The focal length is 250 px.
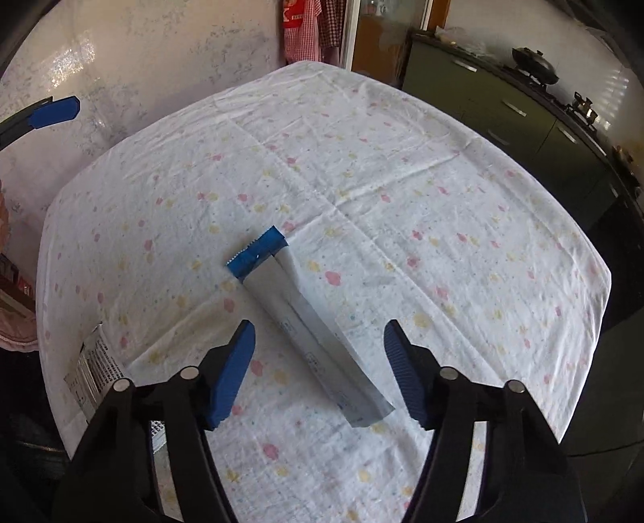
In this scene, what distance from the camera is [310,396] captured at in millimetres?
118

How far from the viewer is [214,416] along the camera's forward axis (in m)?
0.06

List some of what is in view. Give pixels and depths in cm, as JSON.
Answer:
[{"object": "blue-tipped silver wrapper", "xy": [300, 321], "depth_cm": 11.1}]

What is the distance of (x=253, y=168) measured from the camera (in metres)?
0.20

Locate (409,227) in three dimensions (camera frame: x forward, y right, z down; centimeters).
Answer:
(17.9, 6.9, -2.8)

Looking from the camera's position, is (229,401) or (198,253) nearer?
(229,401)

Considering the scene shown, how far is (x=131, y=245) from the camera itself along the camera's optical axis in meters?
0.16

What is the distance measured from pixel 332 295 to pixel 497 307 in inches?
4.95

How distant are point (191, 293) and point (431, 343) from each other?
0.15m

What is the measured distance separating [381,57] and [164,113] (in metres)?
0.98

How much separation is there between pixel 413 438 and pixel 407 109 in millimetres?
346

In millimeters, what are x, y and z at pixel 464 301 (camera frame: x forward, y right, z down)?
(150, 101, 26)

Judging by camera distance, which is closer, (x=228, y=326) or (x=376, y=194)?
(x=228, y=326)

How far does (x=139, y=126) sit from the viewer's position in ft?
1.83

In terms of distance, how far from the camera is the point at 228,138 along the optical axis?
23.2 centimetres

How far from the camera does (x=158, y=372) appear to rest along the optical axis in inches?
4.57

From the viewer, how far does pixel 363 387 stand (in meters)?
0.09

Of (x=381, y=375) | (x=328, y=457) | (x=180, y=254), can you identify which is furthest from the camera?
(x=180, y=254)
